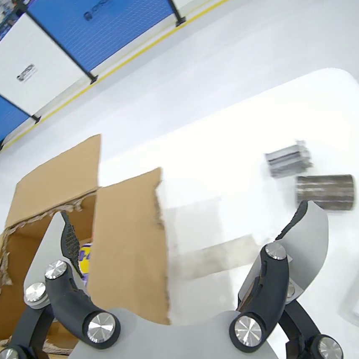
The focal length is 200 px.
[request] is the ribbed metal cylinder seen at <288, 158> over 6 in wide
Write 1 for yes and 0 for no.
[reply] 0
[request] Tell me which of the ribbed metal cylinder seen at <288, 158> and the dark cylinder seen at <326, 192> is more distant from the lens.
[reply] The ribbed metal cylinder.
